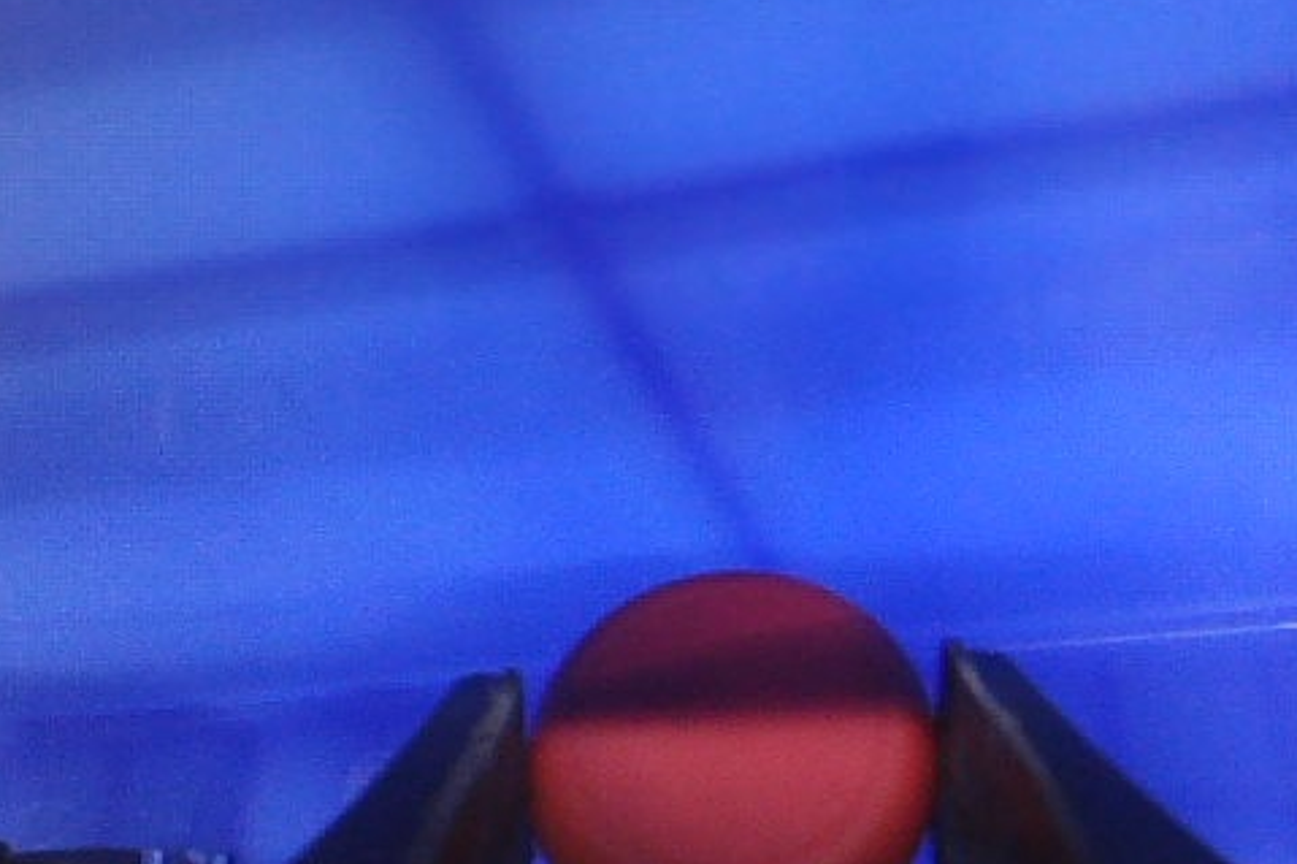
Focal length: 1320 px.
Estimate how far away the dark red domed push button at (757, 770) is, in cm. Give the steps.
Actual size ≈ 3.1 cm
Edges: (534, 770), (935, 770)
Size in the image = 935 − 534 = 401 px
Depth = focal length × actual size ÷ size in the image = 1320 × 3.1 ÷ 401 = 10.2 cm
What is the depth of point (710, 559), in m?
0.12
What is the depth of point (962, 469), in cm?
10.2
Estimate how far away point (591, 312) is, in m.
0.07
